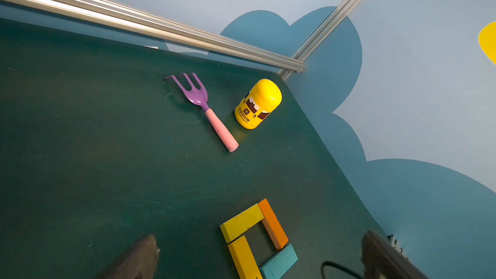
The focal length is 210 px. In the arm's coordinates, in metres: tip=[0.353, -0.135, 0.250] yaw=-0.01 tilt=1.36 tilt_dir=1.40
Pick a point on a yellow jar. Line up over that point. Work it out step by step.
Yellow jar: pixel (263, 98)
Where the gripper would land: below the picture
Error right in the picture ≈ 0.116 m
Error up in the picture ≈ 0.321 m
Picture right, in the arm's axes = (cos(yaw), sin(yaw)) = (cos(-0.01), sin(-0.01)) = (1.000, -0.010)
Picture up, in the arm's axes = (-sin(yaw), cos(yaw)) = (0.010, 1.000)
Move = error right * picture right + error up * picture up = 0.116 * (1.000, -0.010) + 0.321 * (0.010, 1.000) = (0.119, 0.320) m
New position = tip + move = (0.353, -0.135) + (0.119, 0.320) = (0.472, 0.185) m
Distance to move = sqrt(0.119^2 + 0.320^2) = 0.341 m
Lined up to begin with (within 0.02 m)? 0.341 >= 0.02, so no
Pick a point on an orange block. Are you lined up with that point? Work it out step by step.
Orange block: pixel (271, 223)
Where the gripper would land: below the picture
Error right in the picture ≈ 0.203 m
Error up in the picture ≈ 0.123 m
Picture right, in the arm's axes = (cos(yaw), sin(yaw)) = (cos(-0.01), sin(-0.01)) = (1.000, -0.010)
Picture up, in the arm's axes = (-sin(yaw), cos(yaw)) = (0.010, 1.000)
Move = error right * picture right + error up * picture up = 0.203 * (1.000, -0.010) + 0.123 * (0.010, 1.000) = (0.204, 0.121) m
New position = tip + move = (0.353, -0.135) + (0.204, 0.121) = (0.557, -0.014) m
Distance to move = sqrt(0.204^2 + 0.121^2) = 0.237 m
Lined up (within 0.02 m)? 0.237 >= 0.02, so no
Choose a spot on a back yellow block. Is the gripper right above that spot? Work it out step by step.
Back yellow block: pixel (236, 226)
Where the gripper would land: below the picture
Error right in the picture ≈ 0.126 m
Error up in the picture ≈ 0.100 m
Picture right, in the arm's axes = (cos(yaw), sin(yaw)) = (cos(-0.01), sin(-0.01)) = (1.000, -0.010)
Picture up, in the arm's axes = (-sin(yaw), cos(yaw)) = (0.010, 1.000)
Move = error right * picture right + error up * picture up = 0.126 * (1.000, -0.010) + 0.100 * (0.010, 1.000) = (0.127, 0.099) m
New position = tip + move = (0.353, -0.135) + (0.127, 0.099) = (0.480, -0.036) m
Distance to move = sqrt(0.127^2 + 0.099^2) = 0.161 m
Lined up (within 0.02 m)? 0.161 >= 0.02, so no
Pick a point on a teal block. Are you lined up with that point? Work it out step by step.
Teal block: pixel (284, 259)
Where the gripper would land: below the picture
Error right in the picture ≈ 0.231 m
Error up in the picture ≈ 0.073 m
Picture right, in the arm's axes = (cos(yaw), sin(yaw)) = (cos(-0.01), sin(-0.01)) = (1.000, -0.010)
Picture up, in the arm's axes = (-sin(yaw), cos(yaw)) = (0.010, 1.000)
Move = error right * picture right + error up * picture up = 0.231 * (1.000, -0.010) + 0.073 * (0.010, 1.000) = (0.232, 0.071) m
New position = tip + move = (0.353, -0.135) + (0.232, 0.071) = (0.585, -0.064) m
Distance to move = sqrt(0.232^2 + 0.071^2) = 0.243 m
Lined up (within 0.02 m)? 0.243 >= 0.02, so no
